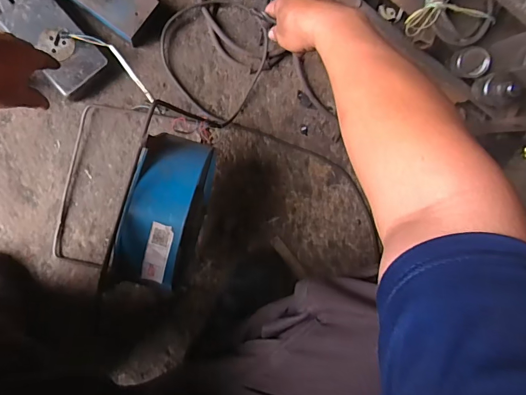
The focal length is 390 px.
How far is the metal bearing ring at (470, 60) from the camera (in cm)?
64.1
